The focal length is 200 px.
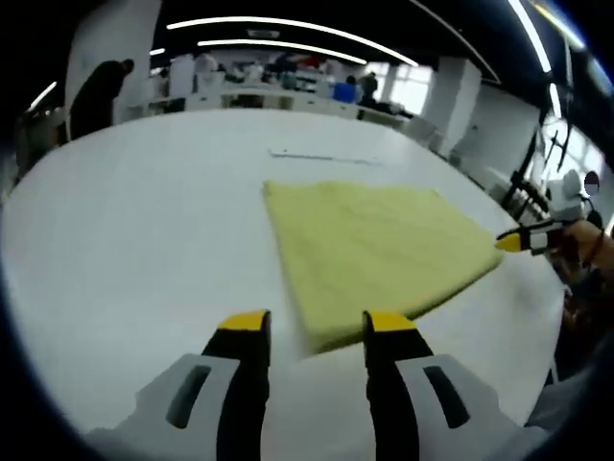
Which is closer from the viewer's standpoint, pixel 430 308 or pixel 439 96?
pixel 430 308

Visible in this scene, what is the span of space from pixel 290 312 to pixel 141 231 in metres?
0.184

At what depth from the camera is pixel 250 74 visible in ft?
14.014

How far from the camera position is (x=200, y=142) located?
386 mm

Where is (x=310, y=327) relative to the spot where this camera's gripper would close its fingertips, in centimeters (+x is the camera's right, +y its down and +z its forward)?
(-0.1, 2.2, 0.8)

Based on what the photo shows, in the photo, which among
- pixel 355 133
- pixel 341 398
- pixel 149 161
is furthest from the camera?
pixel 355 133

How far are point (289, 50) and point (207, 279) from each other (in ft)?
22.133

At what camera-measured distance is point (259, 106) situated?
157.66 inches

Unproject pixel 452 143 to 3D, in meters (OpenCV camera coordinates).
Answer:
(2.843, -1.688, 3.266)

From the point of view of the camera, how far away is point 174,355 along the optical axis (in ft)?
0.300

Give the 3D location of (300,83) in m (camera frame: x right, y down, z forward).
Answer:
(-0.394, -3.956, 4.676)

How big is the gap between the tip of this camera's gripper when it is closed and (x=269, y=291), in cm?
4.5

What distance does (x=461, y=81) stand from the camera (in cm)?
245.6

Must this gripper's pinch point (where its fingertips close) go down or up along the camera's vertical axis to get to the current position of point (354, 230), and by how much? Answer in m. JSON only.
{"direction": "up", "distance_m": 0.044}

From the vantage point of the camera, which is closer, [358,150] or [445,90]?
[358,150]

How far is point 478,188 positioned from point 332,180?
0.632 metres

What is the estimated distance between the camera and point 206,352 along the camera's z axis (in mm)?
63

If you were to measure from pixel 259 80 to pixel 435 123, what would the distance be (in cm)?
461.1

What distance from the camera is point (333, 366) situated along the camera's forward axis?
11.3cm

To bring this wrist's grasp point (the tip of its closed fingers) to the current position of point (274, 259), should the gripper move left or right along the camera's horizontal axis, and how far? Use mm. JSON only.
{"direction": "left", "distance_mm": 34}

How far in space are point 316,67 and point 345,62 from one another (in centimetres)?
97.4

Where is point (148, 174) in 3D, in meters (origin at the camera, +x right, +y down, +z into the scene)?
(-0.285, -0.087, 0.253)

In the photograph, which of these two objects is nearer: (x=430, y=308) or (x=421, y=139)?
(x=430, y=308)

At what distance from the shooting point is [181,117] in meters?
0.594

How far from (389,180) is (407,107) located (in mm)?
5618

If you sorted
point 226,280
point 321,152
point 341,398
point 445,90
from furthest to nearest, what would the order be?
point 445,90, point 321,152, point 226,280, point 341,398

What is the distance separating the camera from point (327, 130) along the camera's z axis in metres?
0.626
